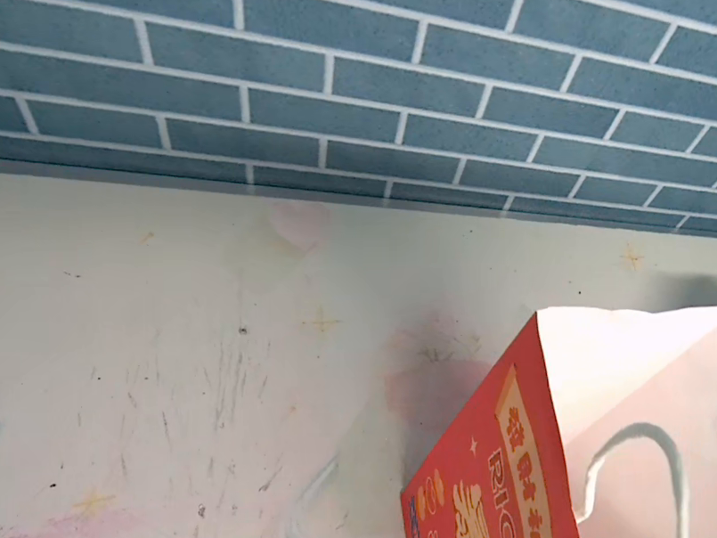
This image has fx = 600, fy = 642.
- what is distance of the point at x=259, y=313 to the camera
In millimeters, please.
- Its depth is about 525 millimeters.
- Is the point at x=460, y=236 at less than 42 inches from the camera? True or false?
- True.
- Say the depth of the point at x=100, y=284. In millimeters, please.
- 526 millimeters or so.
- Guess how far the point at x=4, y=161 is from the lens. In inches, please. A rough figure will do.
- Approximately 23 inches.
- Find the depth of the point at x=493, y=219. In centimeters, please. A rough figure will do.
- The camera is 60 centimeters from the point at x=493, y=219.
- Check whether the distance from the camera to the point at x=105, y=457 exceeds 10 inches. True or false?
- True.
